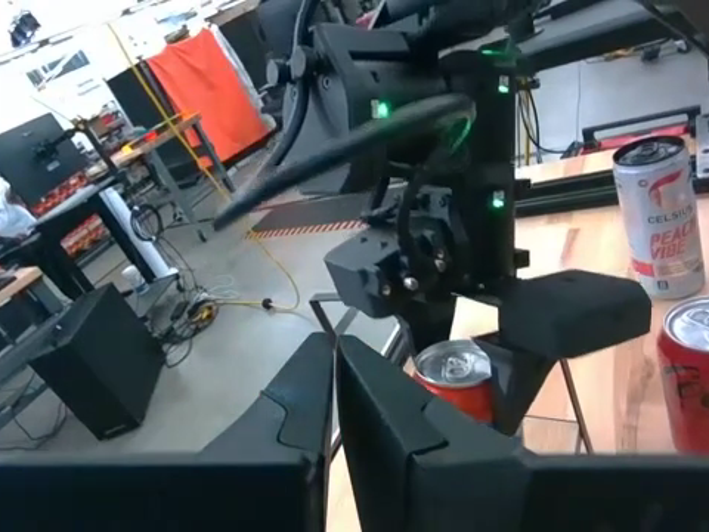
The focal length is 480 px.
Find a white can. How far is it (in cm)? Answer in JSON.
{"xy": [650, 161], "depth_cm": 42.3}
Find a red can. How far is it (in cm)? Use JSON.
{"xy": [454, 364], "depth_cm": 29.8}
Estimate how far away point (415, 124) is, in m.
0.205
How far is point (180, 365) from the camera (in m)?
2.735
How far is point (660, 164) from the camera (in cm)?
41.7
